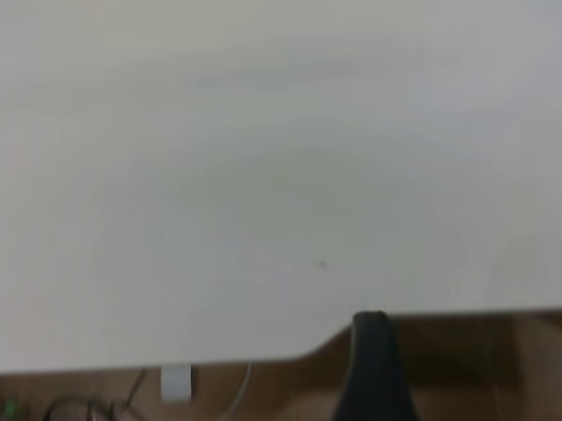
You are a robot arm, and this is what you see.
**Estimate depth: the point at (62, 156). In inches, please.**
16.3 inches

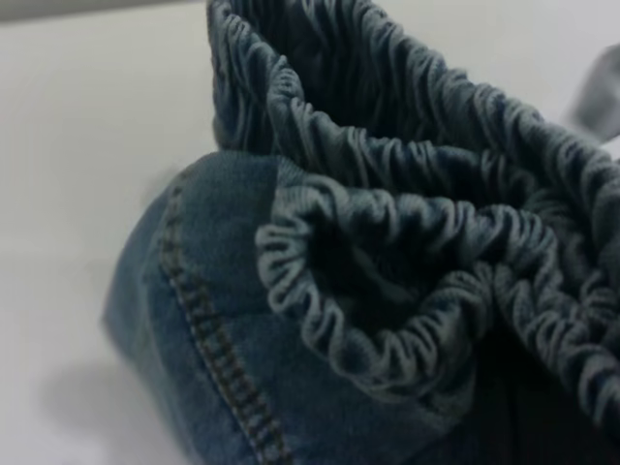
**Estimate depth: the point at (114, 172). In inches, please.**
13.0 inches

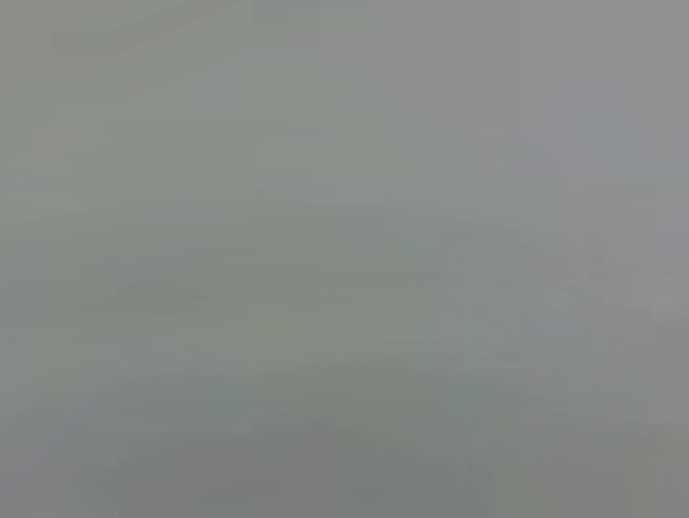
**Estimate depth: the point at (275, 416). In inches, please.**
16.8 inches

